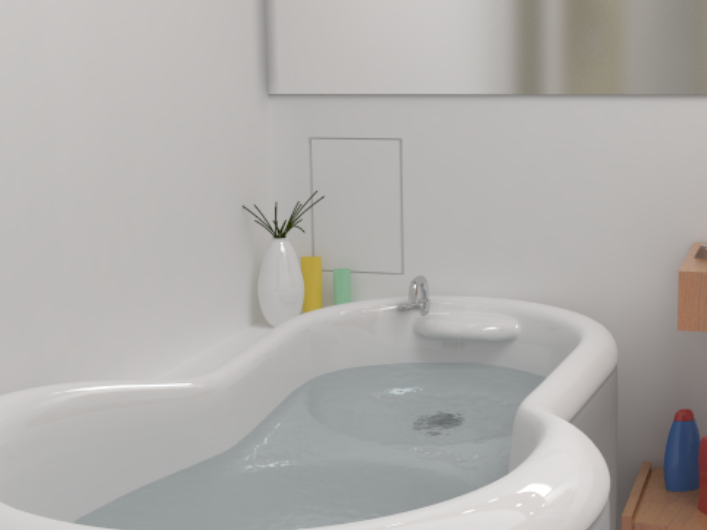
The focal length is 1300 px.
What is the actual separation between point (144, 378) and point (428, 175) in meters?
0.87

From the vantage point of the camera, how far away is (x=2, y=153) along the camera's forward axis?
218 centimetres

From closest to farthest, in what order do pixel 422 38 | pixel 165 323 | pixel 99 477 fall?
pixel 99 477, pixel 165 323, pixel 422 38

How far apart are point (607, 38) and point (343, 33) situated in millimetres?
634

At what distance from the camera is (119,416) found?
87.5 inches

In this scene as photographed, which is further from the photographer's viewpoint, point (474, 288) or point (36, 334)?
point (474, 288)

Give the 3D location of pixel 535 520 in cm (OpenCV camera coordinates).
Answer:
(22, 30, 155)

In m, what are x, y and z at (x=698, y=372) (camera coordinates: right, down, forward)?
(0.79, 0.25, 2.99)

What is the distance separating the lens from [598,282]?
3030mm

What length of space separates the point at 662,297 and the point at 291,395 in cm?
90

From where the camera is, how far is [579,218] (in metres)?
3.02

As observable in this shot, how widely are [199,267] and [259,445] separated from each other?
1.89 ft

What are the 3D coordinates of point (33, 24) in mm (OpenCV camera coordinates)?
(-552, -416, 2246)

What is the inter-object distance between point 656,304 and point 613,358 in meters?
0.41

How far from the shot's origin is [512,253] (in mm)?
3086

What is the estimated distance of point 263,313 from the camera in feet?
10.3

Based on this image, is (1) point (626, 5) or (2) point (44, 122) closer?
(2) point (44, 122)

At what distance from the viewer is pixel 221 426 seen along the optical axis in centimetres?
241

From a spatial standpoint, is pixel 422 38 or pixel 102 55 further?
pixel 422 38

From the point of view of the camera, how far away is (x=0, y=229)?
2187 mm

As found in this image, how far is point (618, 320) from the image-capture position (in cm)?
303

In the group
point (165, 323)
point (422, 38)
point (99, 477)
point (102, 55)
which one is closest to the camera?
point (99, 477)

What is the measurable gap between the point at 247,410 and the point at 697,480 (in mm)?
1062
